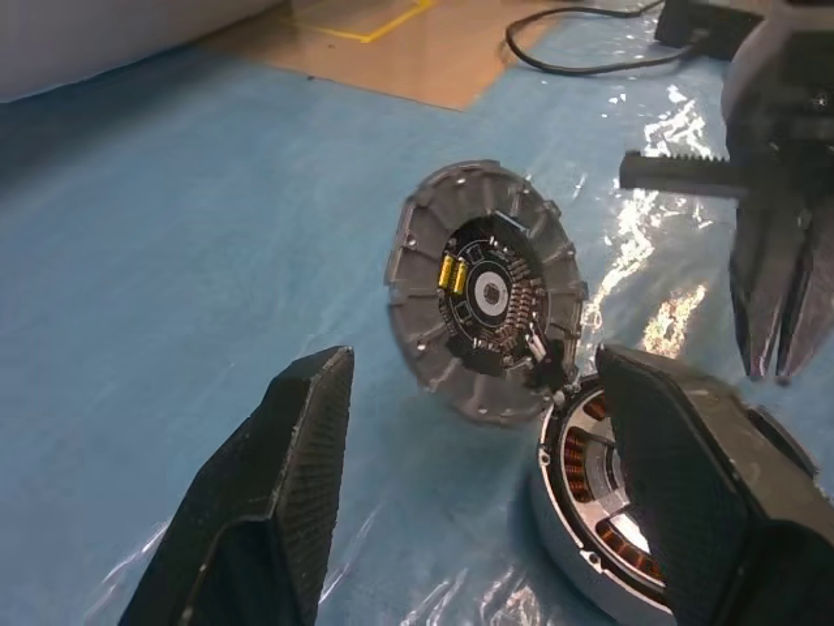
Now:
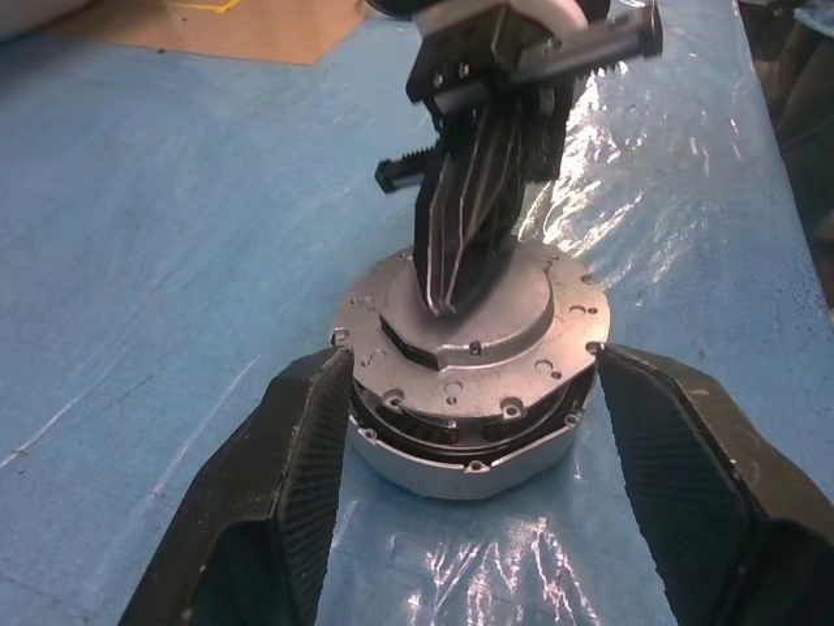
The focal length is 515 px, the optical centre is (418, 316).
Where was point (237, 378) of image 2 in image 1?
[417, 455]
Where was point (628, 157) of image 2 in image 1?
hidden
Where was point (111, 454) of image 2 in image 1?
hidden
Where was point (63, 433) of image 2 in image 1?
hidden
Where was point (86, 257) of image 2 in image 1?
[254, 293]
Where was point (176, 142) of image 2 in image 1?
[333, 179]
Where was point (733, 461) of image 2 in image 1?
on the gripper
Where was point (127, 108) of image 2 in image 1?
[281, 135]
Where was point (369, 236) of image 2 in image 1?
hidden
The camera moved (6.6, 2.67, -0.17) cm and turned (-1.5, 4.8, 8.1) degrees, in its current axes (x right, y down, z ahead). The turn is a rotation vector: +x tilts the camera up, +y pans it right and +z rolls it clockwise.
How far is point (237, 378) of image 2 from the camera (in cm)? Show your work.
Match in image 1: (417, 455)
Lens distortion: small
Corrected for the turn = (417, 455) rotated by (1.5, -4.8, -8.1) degrees = (393, 443)
Shift in x = 393 − 237 = 156 px
Pixels from centre = 393 − 418 = -25 px
Depth = (focal length × move right − pixels from centre × move ahead) ÷ shift = (515 × 6.6 − (-25) × (-0.17)) ÷ 156 = (3399 − 4.25) ÷ 156 = 3394.75 ÷ 156 = 21.8 cm
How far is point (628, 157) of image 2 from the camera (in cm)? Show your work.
Match in image 1: hidden, so can't triangulate
Depth ≈ 32.7 cm
